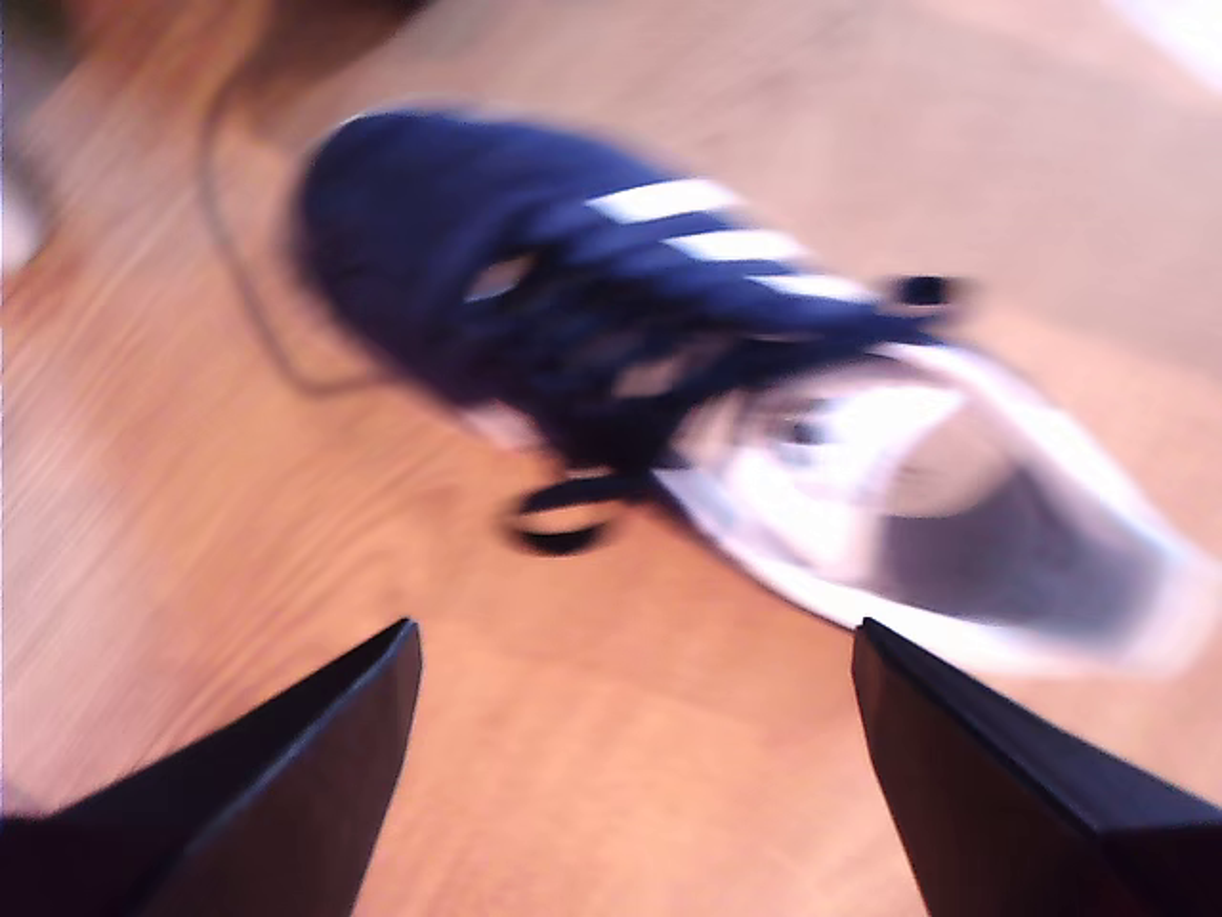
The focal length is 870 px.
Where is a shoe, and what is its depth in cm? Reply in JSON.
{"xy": [583, 295], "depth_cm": 22.8}
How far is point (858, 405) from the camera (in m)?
0.215
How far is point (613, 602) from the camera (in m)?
0.294
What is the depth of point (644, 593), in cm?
29.4
